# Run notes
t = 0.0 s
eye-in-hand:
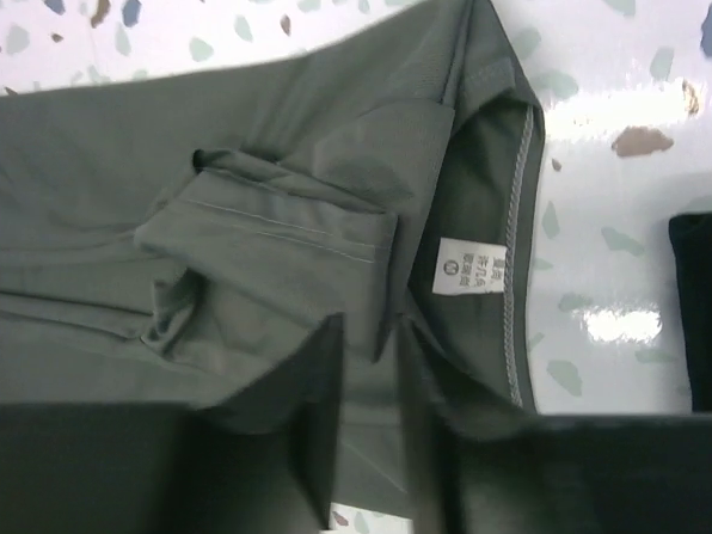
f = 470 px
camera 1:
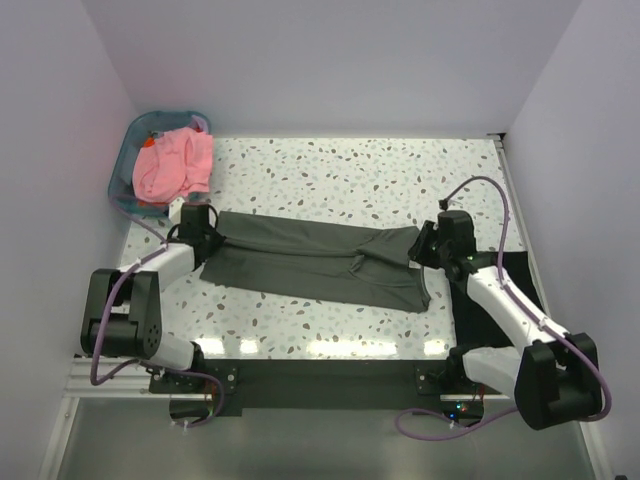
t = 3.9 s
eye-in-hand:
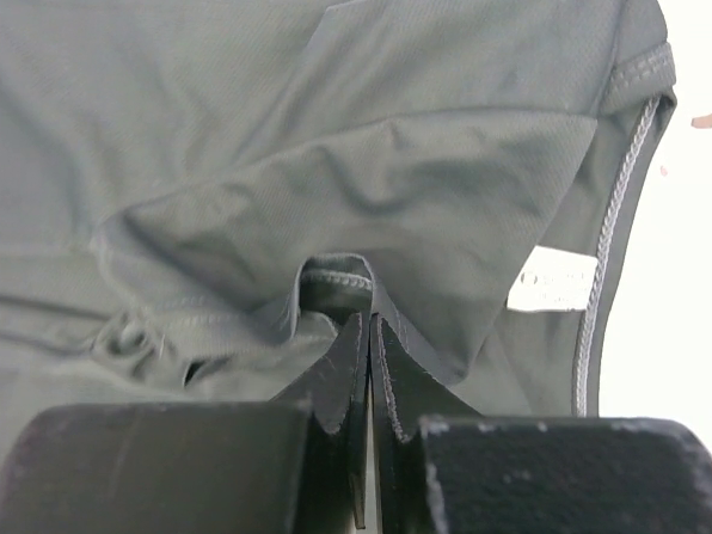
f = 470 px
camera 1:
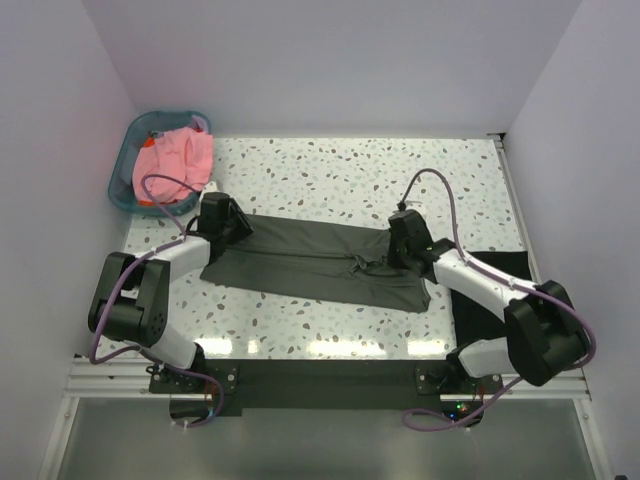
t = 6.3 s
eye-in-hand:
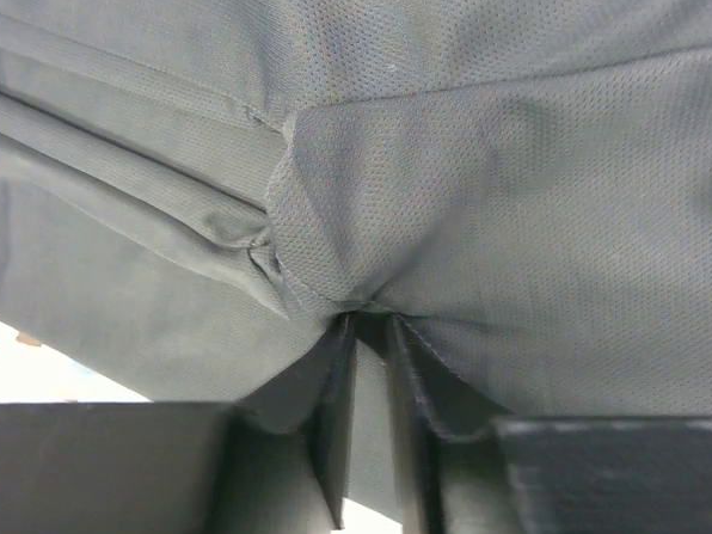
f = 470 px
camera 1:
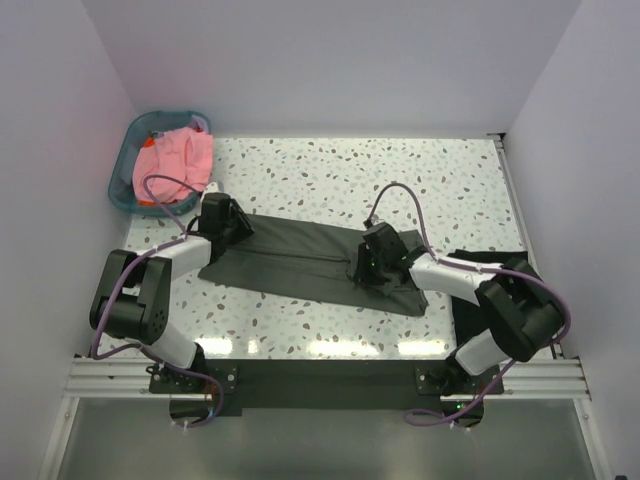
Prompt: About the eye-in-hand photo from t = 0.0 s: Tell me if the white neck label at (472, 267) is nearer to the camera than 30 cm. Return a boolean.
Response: True

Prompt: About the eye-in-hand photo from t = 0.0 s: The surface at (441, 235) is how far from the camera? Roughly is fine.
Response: The estimated depth of the surface at (441, 235) from the camera is 21 cm.

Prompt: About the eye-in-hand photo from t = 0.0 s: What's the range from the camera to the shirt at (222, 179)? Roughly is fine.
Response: From where the picture was taken, the shirt at (222, 179) is about 20 cm away.

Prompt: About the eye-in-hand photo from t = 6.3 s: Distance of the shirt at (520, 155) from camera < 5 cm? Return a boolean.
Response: False

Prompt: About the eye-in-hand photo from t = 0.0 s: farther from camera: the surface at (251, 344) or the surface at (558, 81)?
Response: For the surface at (251, 344) versus the surface at (558, 81), the deeper object is the surface at (251, 344).

